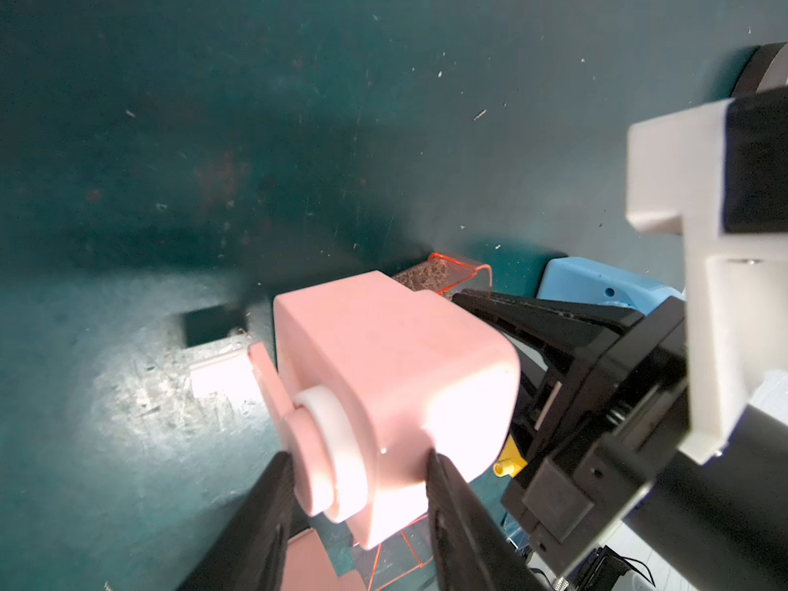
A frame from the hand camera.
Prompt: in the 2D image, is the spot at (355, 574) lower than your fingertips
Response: Yes.

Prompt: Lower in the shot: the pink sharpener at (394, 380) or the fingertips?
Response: The fingertips are lower in the shot.

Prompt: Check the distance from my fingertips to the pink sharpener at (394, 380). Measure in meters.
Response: That's about 0.031 m.

